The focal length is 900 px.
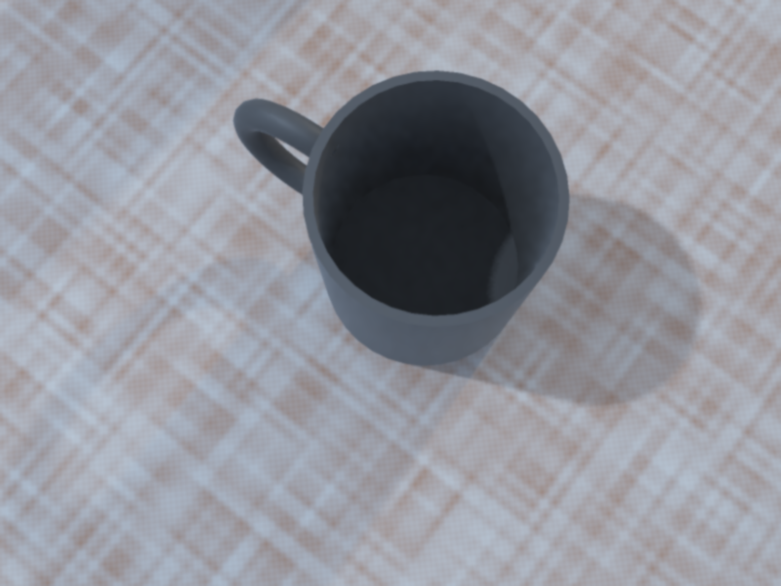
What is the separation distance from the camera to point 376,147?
0.298 m

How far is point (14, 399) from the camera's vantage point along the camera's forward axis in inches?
12.80

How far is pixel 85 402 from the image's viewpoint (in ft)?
1.066

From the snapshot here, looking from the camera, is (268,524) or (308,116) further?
(308,116)

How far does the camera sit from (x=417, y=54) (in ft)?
1.157

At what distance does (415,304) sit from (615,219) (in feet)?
0.272

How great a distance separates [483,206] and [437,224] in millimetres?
19

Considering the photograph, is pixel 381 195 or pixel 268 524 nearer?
pixel 268 524

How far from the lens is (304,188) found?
251mm

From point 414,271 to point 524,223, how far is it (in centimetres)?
4.7

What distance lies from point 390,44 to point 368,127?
0.090 meters

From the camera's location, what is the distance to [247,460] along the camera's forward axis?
32.1 cm

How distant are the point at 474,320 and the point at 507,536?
108 mm

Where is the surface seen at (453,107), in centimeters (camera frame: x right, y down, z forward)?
(1.9, -5.7, 27.6)

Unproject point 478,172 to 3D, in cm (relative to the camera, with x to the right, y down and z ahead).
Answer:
(3.1, -4.3, 31.9)

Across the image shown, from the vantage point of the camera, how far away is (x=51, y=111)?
0.348 metres

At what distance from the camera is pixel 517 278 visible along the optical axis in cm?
32.7

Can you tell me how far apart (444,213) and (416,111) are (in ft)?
0.207

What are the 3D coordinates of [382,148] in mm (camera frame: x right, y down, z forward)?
(-3, -48, 301)

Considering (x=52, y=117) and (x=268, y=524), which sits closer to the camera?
(x=268, y=524)

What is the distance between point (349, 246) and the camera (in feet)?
1.092
